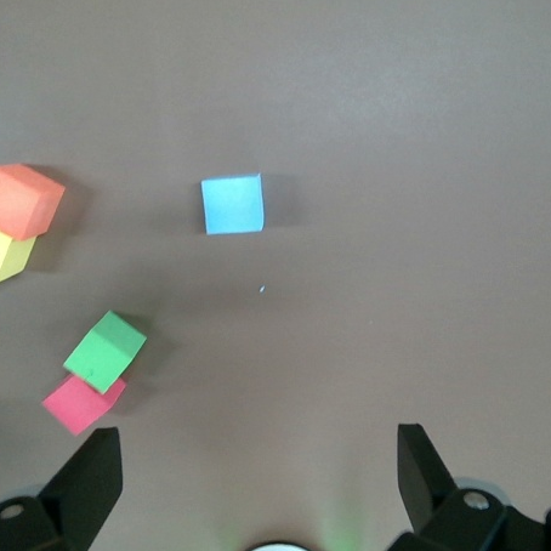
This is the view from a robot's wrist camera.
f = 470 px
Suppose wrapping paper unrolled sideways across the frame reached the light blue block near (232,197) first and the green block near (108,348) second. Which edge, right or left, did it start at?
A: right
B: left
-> A
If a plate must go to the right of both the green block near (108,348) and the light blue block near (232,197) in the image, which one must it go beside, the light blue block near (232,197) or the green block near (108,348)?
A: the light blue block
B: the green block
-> A
